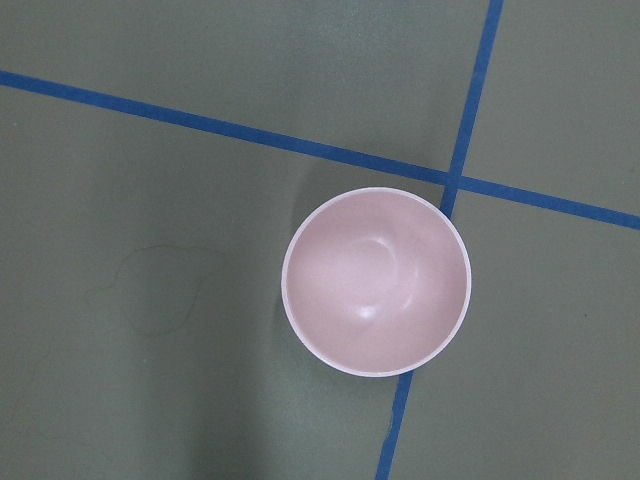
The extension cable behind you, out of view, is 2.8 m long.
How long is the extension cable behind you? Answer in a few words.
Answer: 2.8 m long
Give the depth of the bowl at (375, 282) relative to the camera.
Answer: 34.9 centimeters
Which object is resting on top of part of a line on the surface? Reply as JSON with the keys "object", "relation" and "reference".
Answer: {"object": "bowl", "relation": "on", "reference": "line"}
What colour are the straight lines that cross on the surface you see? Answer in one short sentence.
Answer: The lines are blue.
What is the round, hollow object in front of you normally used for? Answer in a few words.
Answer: holding food
